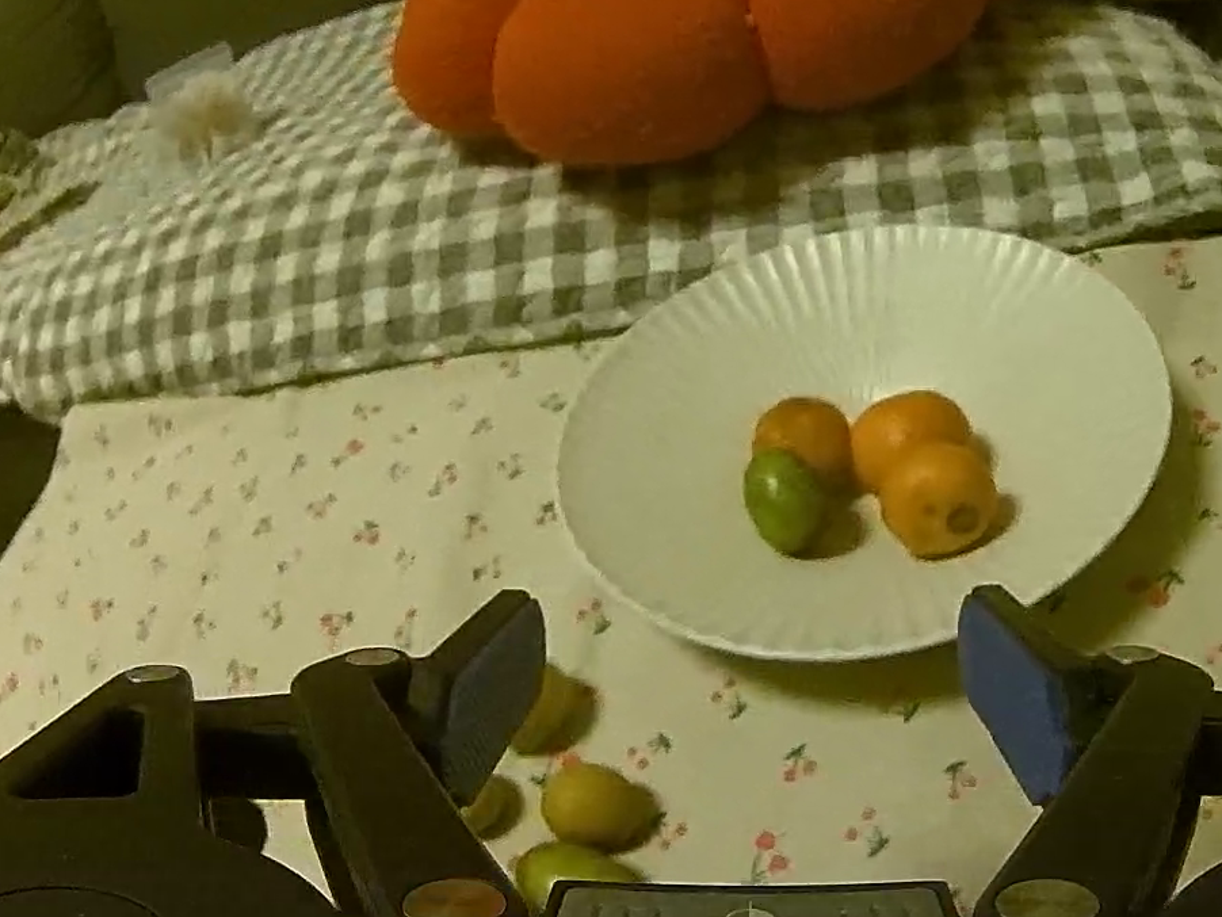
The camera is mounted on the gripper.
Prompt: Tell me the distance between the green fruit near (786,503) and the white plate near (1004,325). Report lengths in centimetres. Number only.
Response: 12

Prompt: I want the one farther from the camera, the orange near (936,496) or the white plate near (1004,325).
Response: white plate

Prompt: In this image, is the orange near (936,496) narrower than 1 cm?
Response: nope

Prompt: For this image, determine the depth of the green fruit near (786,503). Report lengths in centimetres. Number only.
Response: 32

